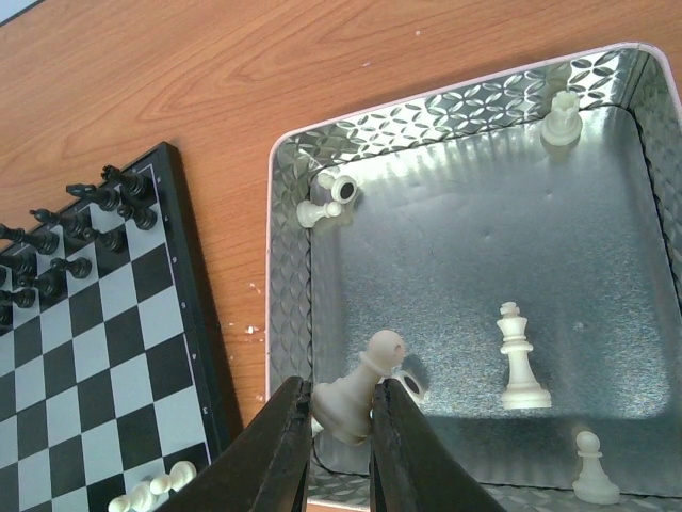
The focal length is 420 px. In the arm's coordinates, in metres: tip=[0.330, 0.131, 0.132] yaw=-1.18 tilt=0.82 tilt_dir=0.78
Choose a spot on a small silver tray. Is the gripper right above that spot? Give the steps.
Small silver tray: pixel (474, 216)
Where the gripper would land: (346, 396)
Offset right in the image ≈ 0.022 m
Offset up in the image ≈ 0.080 m
Image right, in the arm's axes = (cos(yaw), sin(yaw)) = (cos(-1.18), sin(-1.18)) = (0.381, -0.925)
Image up, in the arm's axes = (-sin(yaw), cos(yaw)) = (0.925, 0.381)
Move = offset right * image right + offset up * image up = 0.022 * (0.381, -0.925) + 0.080 * (0.925, 0.381) = (0.082, 0.010) m
Target = tip + move = (0.330, 0.131) + (0.082, 0.010) = (0.412, 0.141) m
Distance to move = sqrt(0.082^2 + 0.010^2) = 0.083 m
Lined up (within 0.02 m)? 0.083 >= 0.02, so no
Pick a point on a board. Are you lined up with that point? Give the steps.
Board: pixel (117, 392)
Where the gripper would land: (346, 396)
Offset right in the image ≈ -0.203 m
Offset up in the image ≈ -0.009 m
Image right, in the arm's axes = (cos(yaw), sin(yaw)) = (cos(-1.18), sin(-1.18)) = (0.381, -0.925)
Image up, in the arm's axes = (-sin(yaw), cos(yaw)) = (0.925, 0.381)
Move = offset right * image right + offset up * image up = -0.203 * (0.381, -0.925) + (-0.009) * (0.925, 0.381) = (-0.086, 0.184) m
Target = tip + move = (0.330, 0.131) + (-0.086, 0.184) = (0.244, 0.315) m
Distance to move = sqrt((-0.086)^2 + 0.184^2) = 0.203 m
Lined up (within 0.02 m)? 0.203 >= 0.02, so no
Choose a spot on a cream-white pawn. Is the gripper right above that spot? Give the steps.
Cream-white pawn: pixel (593, 488)
Where the gripper would land: (346, 396)
Offset right in the image ≈ 0.057 m
Offset up in the image ≈ -0.041 m
Image right, in the arm's axes = (cos(yaw), sin(yaw)) = (cos(-1.18), sin(-1.18)) = (0.381, -0.925)
Image up, in the arm's axes = (-sin(yaw), cos(yaw)) = (0.925, 0.381)
Move = offset right * image right + offset up * image up = 0.057 * (0.381, -0.925) + (-0.041) * (0.925, 0.381) = (-0.016, -0.068) m
Target = tip + move = (0.330, 0.131) + (-0.016, -0.068) = (0.314, 0.063) m
Distance to move = sqrt((-0.016)^2 + (-0.068)^2) = 0.070 m
Lined up (within 0.02 m)? 0.070 >= 0.02, so no
